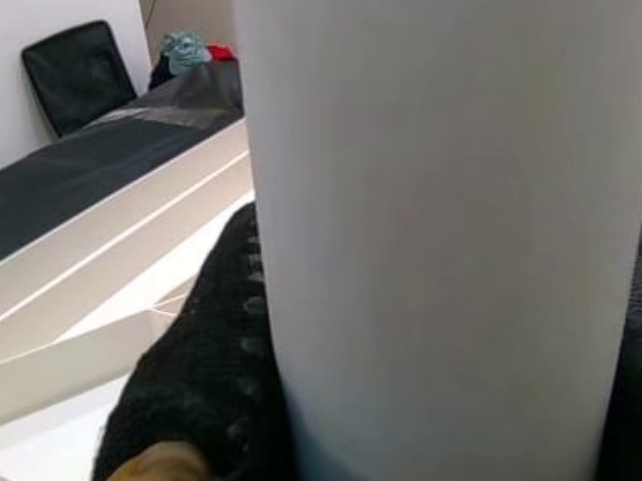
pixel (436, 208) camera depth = 4.9 cm.
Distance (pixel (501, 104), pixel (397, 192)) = 1.0 cm.
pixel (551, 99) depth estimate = 4.8 cm.
